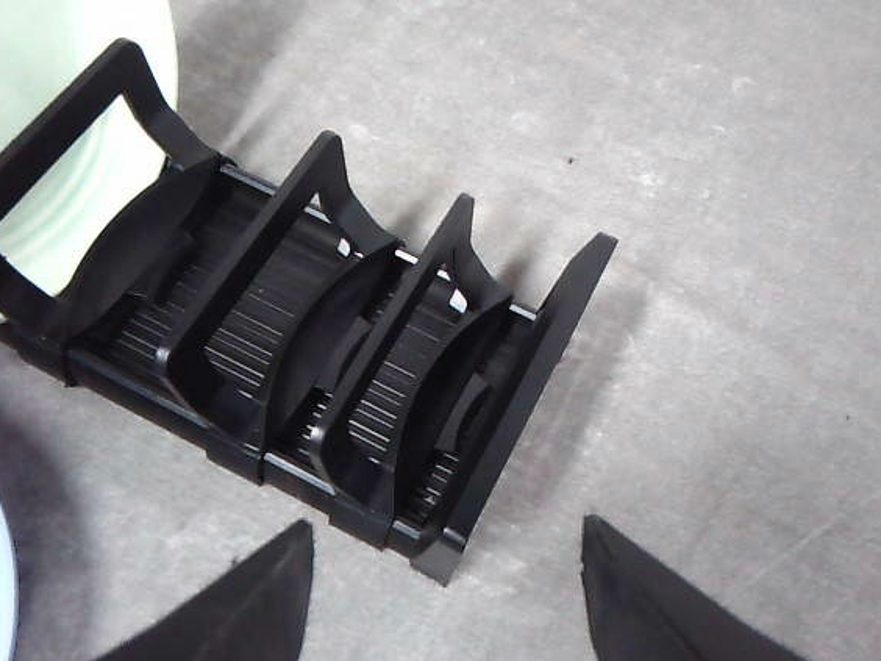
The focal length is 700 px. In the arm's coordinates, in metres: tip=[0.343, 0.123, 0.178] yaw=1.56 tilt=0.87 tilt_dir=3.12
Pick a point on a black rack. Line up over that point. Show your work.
Black rack: pixel (352, 371)
Going straight down, the gripper lands at: (440, 653)
Error right in the image ≈ -0.029 m
Error up in the image ≈ 0.070 m
Image right, in the arm's axes = (cos(yaw), sin(yaw)) = (cos(1.56), sin(1.56)) = (0.011, 1.000)
Image up, in the arm's axes = (-sin(yaw), cos(yaw)) = (-1.000, 0.011)
Move = error right × image right + error up × image up = -0.029 × (0.011, 1.000) + 0.070 × (-1.000, 0.011) = (-0.070, -0.028) m
New position = tip + move = (0.343, 0.123) + (-0.070, -0.028) = (0.273, 0.095) m
Length of the move = √((-0.070)² + (-0.028)²) = 0.075 m
Lined up before moving (within 0.02 m)? 0.075 ≥ 0.02, so no
